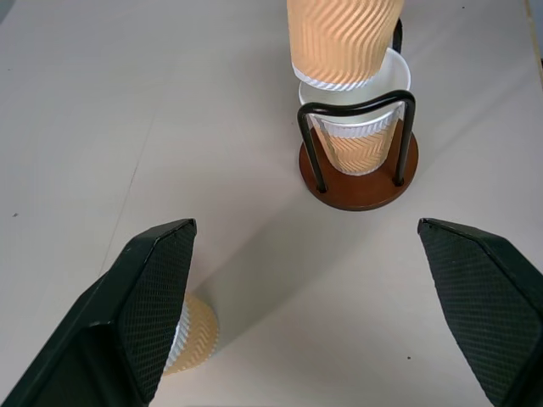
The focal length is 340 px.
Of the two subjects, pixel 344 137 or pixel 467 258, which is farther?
pixel 344 137

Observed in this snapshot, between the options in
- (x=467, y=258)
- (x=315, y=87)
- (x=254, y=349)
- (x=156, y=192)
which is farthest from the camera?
(x=156, y=192)

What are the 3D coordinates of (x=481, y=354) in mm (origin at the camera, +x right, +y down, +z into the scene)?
(46, 33, 73)

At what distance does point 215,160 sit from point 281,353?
0.639 feet

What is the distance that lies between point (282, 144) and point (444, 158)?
147 mm

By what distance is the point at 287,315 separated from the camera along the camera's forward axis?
0.275m

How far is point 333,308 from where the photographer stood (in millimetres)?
267

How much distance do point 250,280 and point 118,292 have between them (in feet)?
0.774

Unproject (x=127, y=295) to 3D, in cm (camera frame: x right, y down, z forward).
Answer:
(-2.7, 1.7, 6.2)

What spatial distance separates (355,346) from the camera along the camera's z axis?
25.2 centimetres

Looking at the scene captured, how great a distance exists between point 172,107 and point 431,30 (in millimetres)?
289

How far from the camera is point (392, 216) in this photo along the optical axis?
28.1 cm

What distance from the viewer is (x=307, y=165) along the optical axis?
31.0cm

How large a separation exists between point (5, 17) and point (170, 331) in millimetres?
724

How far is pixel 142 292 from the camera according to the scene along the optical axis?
0.219ft

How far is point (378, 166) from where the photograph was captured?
0.938ft

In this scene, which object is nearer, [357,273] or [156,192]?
[357,273]

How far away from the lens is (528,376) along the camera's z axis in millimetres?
62

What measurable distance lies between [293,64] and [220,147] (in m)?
0.169

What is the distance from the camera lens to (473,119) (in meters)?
0.292

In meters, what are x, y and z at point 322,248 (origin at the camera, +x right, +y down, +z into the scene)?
(0.043, 0.037, 0.287)

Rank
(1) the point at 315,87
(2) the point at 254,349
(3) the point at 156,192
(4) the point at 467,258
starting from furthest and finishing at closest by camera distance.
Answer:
(3) the point at 156,192 → (2) the point at 254,349 → (1) the point at 315,87 → (4) the point at 467,258

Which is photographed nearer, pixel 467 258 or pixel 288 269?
pixel 467 258
